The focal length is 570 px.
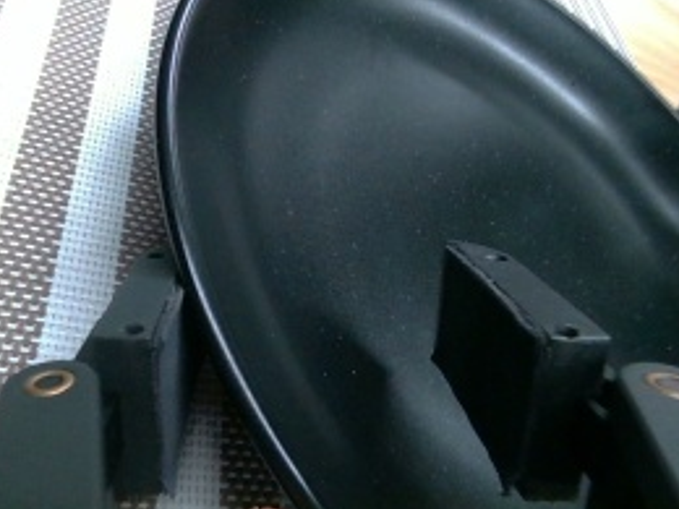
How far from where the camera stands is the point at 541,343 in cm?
7.4

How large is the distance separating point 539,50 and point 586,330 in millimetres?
161

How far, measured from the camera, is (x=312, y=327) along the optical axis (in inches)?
4.04

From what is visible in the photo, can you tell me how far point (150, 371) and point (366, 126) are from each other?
0.109 meters

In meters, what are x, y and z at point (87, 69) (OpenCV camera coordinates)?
(-0.058, -0.043, 0.125)

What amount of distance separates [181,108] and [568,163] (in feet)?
0.516

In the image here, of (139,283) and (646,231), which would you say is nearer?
(139,283)

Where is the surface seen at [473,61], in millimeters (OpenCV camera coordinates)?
(45, -65, 198)

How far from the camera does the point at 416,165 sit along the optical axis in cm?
16.6

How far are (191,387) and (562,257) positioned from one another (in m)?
0.136

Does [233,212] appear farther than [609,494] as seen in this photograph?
Yes

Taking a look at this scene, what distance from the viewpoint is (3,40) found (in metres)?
0.117

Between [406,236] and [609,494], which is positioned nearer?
[609,494]

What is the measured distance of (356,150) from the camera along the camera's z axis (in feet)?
0.491

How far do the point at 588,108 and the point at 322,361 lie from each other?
163 millimetres

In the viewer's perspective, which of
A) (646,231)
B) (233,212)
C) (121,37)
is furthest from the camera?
(646,231)

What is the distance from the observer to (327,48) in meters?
0.158

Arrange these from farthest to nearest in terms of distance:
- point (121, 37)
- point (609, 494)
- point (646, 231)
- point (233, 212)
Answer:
1. point (646, 231)
2. point (121, 37)
3. point (233, 212)
4. point (609, 494)

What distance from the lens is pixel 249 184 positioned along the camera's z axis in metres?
0.111

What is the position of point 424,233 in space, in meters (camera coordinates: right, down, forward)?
(0.021, -0.005, 0.151)

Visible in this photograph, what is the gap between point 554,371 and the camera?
0.243ft

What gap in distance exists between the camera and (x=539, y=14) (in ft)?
0.669

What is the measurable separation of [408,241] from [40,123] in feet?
0.291
